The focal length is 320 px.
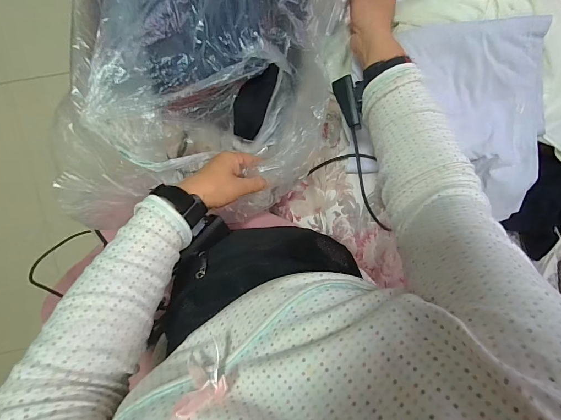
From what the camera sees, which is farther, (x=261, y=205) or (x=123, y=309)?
(x=261, y=205)

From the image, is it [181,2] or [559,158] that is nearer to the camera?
[181,2]

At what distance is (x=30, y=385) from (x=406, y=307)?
28.7cm

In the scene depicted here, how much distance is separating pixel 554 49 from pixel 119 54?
57.7cm

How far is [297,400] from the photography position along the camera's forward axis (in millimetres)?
214

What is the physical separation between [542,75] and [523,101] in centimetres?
4.5

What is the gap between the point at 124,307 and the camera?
1.026 feet

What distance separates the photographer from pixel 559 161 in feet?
1.521

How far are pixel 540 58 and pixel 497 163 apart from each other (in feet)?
0.526

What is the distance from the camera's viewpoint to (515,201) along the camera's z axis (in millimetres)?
461

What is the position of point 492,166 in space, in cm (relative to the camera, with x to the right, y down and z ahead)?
(31.7, -6.5, 44.7)

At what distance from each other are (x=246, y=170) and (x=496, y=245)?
302 millimetres

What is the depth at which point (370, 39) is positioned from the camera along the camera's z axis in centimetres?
39.5

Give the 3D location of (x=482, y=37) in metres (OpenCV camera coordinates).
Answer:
(0.278, -0.237, 0.411)

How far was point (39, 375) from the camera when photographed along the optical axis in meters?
0.269

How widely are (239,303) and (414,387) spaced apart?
0.556ft

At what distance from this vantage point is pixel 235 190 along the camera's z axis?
1.339 feet

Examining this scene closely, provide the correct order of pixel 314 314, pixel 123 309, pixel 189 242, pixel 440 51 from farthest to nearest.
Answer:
pixel 440 51
pixel 189 242
pixel 123 309
pixel 314 314

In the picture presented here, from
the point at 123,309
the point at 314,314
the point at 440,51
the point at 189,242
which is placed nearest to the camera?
the point at 314,314

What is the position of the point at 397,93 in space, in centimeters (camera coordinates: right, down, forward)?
(14.1, -13.9, 36.9)

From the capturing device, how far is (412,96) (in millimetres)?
364

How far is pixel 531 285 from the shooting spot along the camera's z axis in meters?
0.200

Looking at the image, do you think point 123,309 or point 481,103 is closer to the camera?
point 123,309
